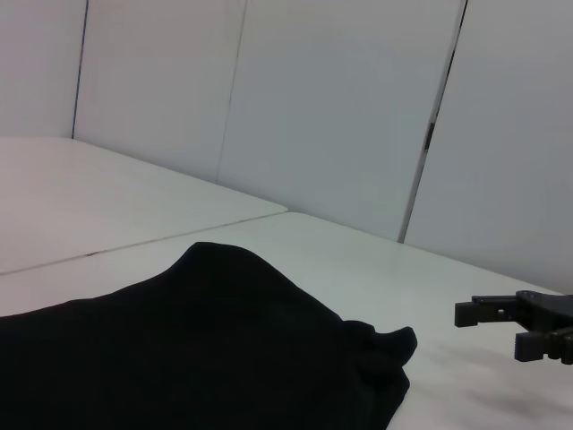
**The spot at 179,357 and pixel 91,38: which of them is farther from the lens? Use a full sentence.**
Between the spot at 179,357 and pixel 91,38, the greater distance from the camera belongs to pixel 91,38.

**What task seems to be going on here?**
It may be handling or folding a dark, cloth-like item on a table, though the photo doesn't make the exact task certain.

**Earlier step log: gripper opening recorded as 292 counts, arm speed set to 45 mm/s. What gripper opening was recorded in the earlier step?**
The recorded gripper opening was 292 counts.

**Find the distance between pixel 67,49 and pixel 91,38. Use a full sentence.**
Pixel 67,49 and pixel 91,38 are 5.6 centimetres apart.

**Along the optical axis, what's the offset from pixel 517,396 to pixel 267,162? Use a full sentence.**
How much farther pixel 267,162 is than pixel 517,396 from the camera: 54.0 centimetres.

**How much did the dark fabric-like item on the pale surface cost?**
The photo can't show what it cost, so I can't tell.

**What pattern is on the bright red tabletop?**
The tabletop isn't bright red; it is pale and plain apart from a thin seam line.

**Give me the depth of pixel 420,268. Use a full sentence.**
As far as I can tell, pixel 420,268 is 76.5 centimetres from the camera.

